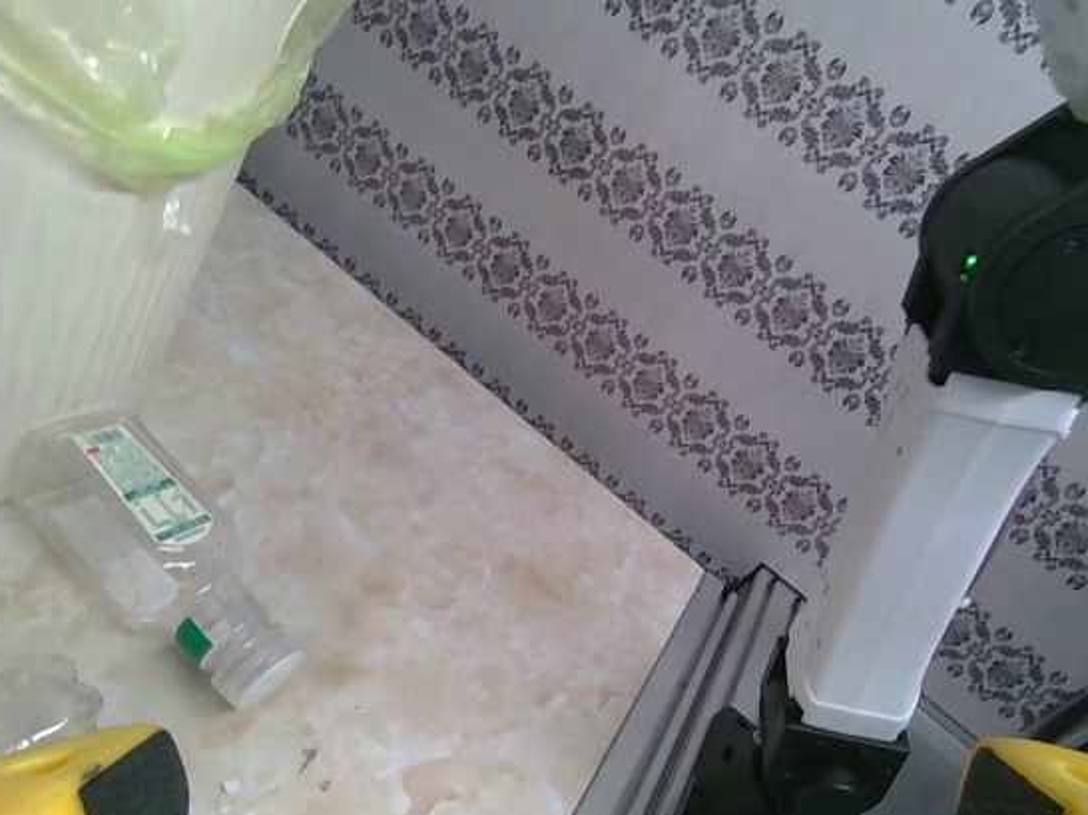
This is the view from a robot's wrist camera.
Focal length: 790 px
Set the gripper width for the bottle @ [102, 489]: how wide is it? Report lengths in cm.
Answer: 7.6 cm.
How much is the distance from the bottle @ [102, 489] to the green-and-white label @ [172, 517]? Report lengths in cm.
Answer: 3.5 cm.
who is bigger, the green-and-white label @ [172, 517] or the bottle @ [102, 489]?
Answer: The bottle.
